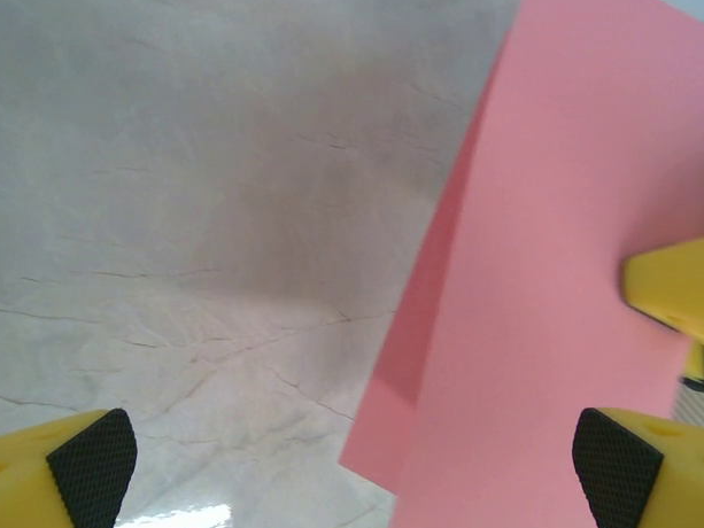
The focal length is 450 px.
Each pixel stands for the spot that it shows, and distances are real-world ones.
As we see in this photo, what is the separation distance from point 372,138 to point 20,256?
6.05 inches

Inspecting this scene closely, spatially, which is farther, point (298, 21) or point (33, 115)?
point (298, 21)

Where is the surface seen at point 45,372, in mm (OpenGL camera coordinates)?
(-89, -32, -130)

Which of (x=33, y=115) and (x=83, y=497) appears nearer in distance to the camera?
(x=83, y=497)

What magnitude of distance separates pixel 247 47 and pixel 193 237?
7.6 centimetres

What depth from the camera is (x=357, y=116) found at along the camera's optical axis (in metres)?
0.21

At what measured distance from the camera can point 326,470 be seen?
207 mm

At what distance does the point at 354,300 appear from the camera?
0.710 feet

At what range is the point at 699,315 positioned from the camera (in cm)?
12.6

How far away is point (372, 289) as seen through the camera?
225 millimetres

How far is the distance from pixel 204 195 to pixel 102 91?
0.04 meters

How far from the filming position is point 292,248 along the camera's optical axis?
0.19 meters

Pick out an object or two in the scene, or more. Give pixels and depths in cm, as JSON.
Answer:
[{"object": "folded paper", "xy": [562, 272], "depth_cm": 14.4}]

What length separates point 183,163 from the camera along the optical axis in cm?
15.6

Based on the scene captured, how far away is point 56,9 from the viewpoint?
128 mm

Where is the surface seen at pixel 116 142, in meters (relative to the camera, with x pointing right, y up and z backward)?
(-0.074, 0.038, -0.141)

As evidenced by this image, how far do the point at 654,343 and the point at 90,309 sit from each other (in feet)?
0.60

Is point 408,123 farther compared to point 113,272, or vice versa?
point 408,123
